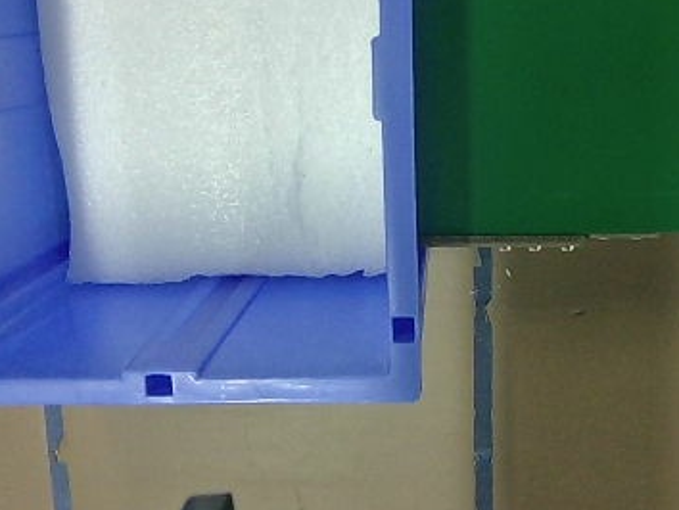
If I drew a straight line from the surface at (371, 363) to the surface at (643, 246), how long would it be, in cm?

18.4

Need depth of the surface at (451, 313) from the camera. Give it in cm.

48.2

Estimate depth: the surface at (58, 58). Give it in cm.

43.2

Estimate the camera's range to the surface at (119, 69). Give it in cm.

43.0

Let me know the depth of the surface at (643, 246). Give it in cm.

45.9

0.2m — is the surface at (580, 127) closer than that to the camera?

no

